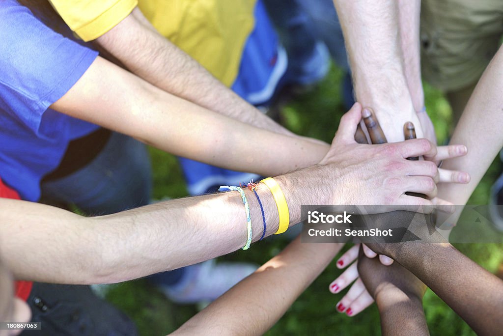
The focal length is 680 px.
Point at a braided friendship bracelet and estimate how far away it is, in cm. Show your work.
Location: (245, 209)
Endpoints: (233, 185), (249, 248)
Size in pixels = sqrt((249 - 233)^2 + (248 - 185)^2) = 65 px
Physical size: about 7.5 cm
Distance = focal length * physical size / size in pixels = 680 * 7.5 / 65 = 78.5 cm
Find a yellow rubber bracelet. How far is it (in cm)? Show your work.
Location: (278, 204)
Endpoints: (271, 177), (286, 230)
Size in pixels = sqrt((286 - 271)^2 + (230 - 177)^2) = 55 px
Physical size: about 6.5 cm
Distance = focal length * physical size / size in pixels = 680 * 6.5 / 55 = 80.4 cm
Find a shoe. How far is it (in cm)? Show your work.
Location: (208, 281)
Endpoints: (165, 294), (256, 266)
Size in pixels = sqrt((256 - 165)^2 + (294 - 266)^2) = 95 px
Physical size: about 16.7 cm
Distance = focal length * physical size / size in pixels = 680 * 16.7 / 95 = 119.5 cm
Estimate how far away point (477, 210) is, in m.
1.211
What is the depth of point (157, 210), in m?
0.751
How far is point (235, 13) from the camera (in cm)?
97.9
